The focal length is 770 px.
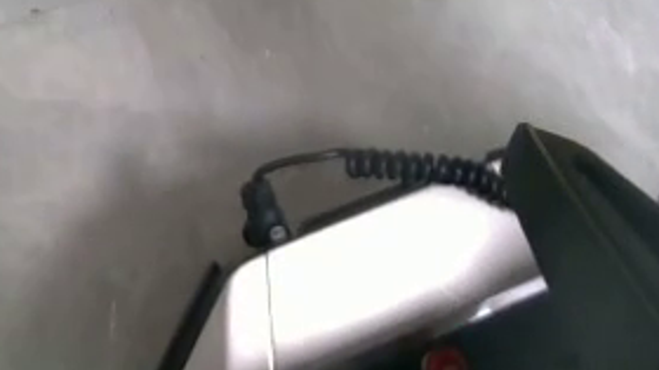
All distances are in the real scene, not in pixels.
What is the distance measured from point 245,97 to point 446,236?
0.927 ft

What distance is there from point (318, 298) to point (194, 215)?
24.4 cm

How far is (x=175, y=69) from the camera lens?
72.1 cm

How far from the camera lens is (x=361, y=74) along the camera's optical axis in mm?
784

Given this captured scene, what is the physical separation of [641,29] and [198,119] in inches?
19.07

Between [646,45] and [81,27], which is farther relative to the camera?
[646,45]

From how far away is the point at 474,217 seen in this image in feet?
1.79

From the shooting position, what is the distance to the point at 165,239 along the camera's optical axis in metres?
0.70

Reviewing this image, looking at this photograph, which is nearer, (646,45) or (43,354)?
(43,354)

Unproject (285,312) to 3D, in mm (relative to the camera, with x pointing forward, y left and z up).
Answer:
(499, 30, -81)

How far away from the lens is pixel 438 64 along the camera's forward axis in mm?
813

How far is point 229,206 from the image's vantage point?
727mm

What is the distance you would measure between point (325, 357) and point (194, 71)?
0.33 meters

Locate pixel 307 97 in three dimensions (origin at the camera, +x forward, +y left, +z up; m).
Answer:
(0.764, 0.026, 0.085)

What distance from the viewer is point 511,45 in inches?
33.11

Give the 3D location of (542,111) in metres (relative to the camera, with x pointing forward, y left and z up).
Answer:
(0.843, -0.208, 0.075)

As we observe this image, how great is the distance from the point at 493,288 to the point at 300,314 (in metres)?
0.14

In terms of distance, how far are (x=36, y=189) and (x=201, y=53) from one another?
20.4cm

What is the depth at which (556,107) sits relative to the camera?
85.1cm

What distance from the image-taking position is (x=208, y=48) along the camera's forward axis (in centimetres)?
73.3
